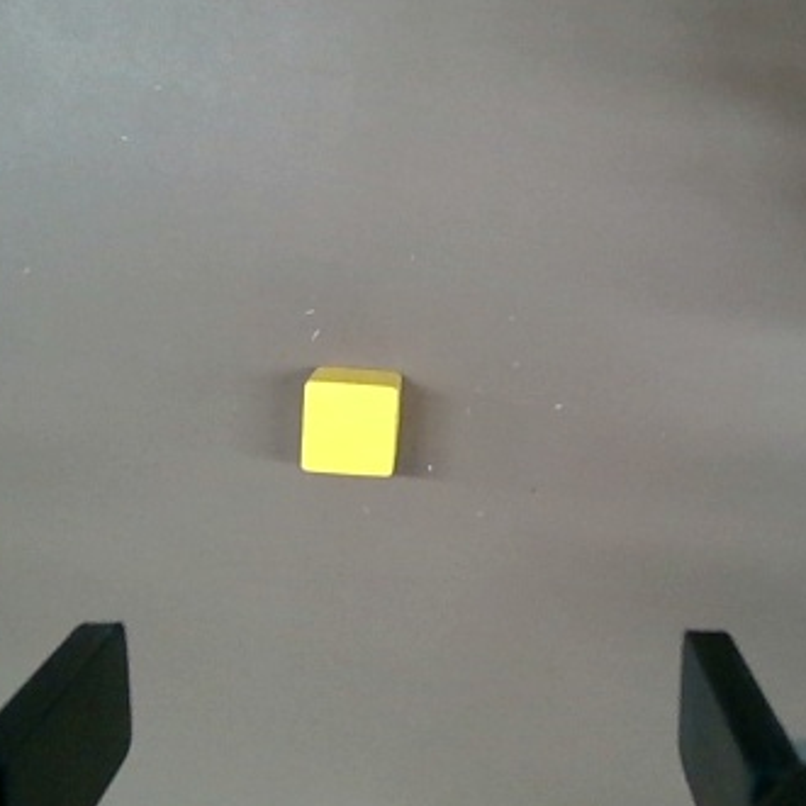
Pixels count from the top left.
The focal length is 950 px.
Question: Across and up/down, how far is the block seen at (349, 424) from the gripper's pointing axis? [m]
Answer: Left by 0.05 meters / down by 0.04 meters

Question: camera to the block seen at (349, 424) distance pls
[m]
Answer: 0.49 meters

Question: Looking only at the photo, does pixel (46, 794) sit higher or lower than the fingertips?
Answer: Lower

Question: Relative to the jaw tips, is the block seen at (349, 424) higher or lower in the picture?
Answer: Higher

